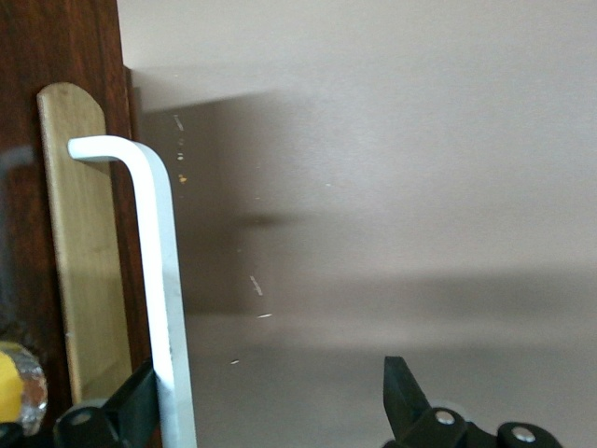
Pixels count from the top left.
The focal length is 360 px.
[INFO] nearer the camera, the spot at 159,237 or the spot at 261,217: The spot at 159,237
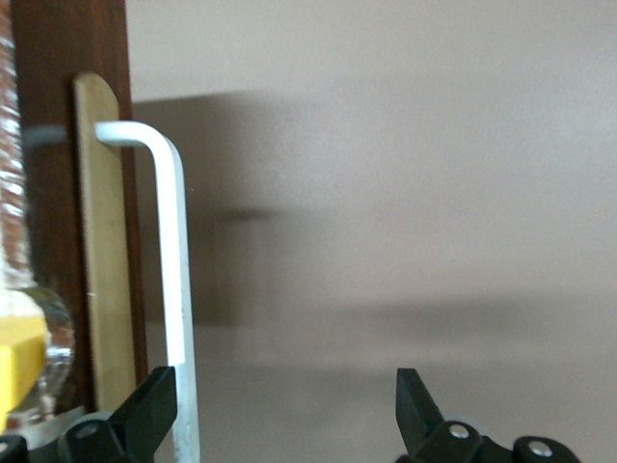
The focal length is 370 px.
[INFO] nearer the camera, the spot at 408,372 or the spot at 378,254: The spot at 408,372
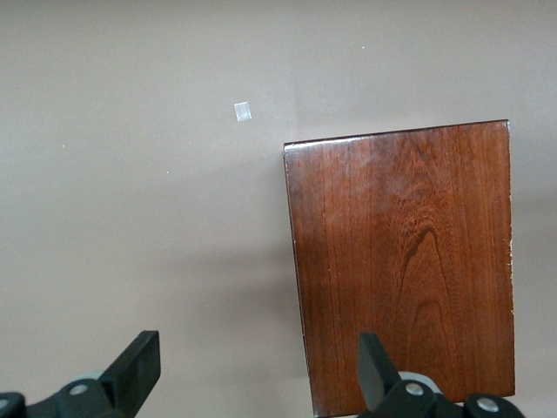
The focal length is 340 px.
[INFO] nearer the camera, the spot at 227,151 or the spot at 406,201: The spot at 406,201
